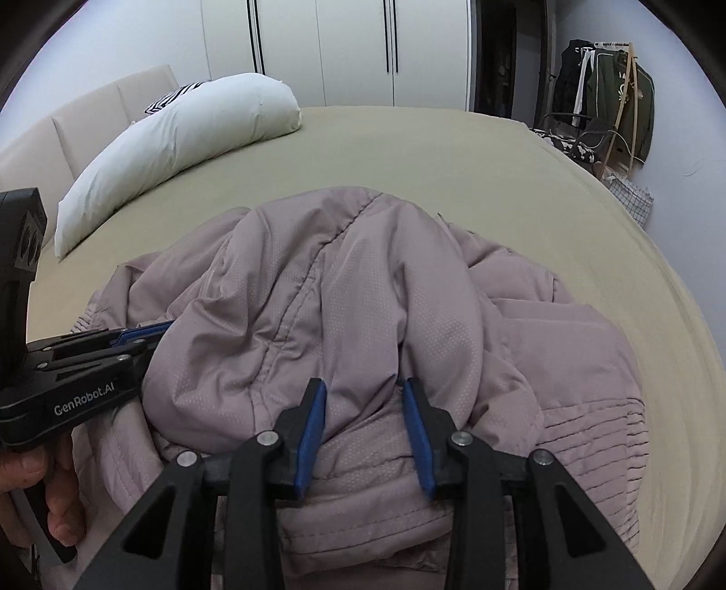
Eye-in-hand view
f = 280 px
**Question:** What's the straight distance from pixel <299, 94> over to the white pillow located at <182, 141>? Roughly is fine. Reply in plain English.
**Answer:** The estimated distance from the white pillow located at <182, 141> to pixel <299, 94> is 61 inches.

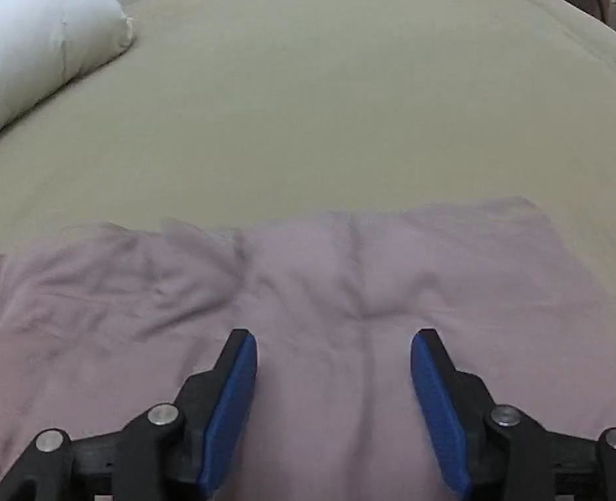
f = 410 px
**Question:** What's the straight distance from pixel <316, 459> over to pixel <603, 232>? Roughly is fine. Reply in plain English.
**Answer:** The estimated distance from pixel <603, 232> to pixel <316, 459> is 9 inches.

